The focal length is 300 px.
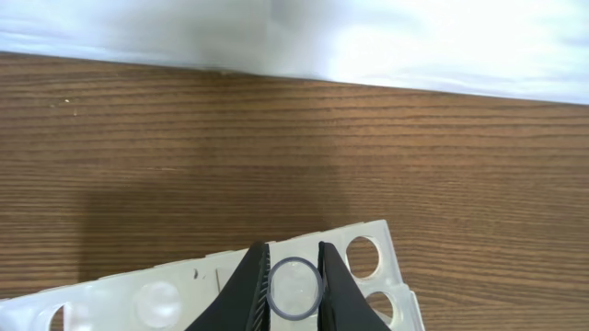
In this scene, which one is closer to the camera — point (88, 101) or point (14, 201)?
point (14, 201)

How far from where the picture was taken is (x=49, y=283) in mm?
194

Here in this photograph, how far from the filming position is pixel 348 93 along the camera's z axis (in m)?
0.263

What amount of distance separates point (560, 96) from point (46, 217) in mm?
441

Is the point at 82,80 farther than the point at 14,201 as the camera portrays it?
Yes

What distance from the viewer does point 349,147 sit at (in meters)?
0.249

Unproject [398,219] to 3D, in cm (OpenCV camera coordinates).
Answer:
(8.3, 4.0, 23.7)

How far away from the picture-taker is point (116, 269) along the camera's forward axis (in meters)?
0.199

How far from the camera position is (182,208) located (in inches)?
8.49

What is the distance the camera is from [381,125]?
259mm

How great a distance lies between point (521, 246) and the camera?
24.4 centimetres

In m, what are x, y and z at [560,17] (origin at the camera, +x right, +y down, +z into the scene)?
(0.175, -0.099, 0.197)

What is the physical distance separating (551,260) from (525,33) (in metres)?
0.180

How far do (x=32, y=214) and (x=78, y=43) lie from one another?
131 mm

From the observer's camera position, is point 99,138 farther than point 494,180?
No

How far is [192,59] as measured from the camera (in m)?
0.241

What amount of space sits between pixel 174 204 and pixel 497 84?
0.288m
